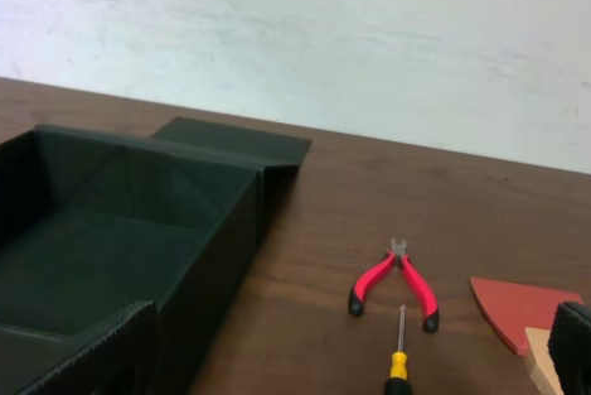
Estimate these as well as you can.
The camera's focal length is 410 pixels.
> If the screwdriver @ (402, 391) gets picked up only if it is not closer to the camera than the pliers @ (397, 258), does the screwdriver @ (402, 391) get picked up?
No
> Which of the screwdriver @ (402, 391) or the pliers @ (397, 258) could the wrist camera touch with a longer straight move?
The pliers
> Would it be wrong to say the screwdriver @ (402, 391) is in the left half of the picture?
Yes
